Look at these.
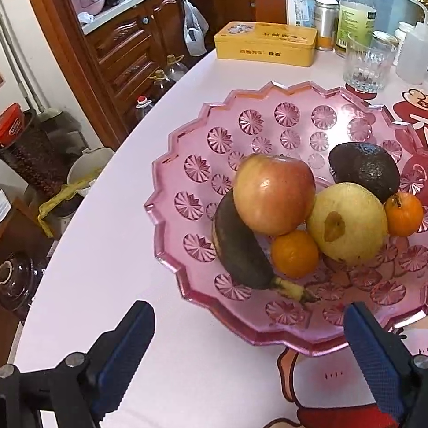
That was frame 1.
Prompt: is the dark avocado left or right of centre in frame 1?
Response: Right

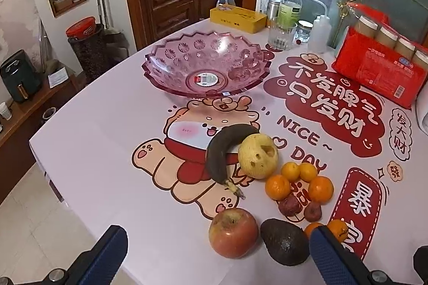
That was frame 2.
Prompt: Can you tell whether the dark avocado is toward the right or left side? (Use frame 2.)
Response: Right

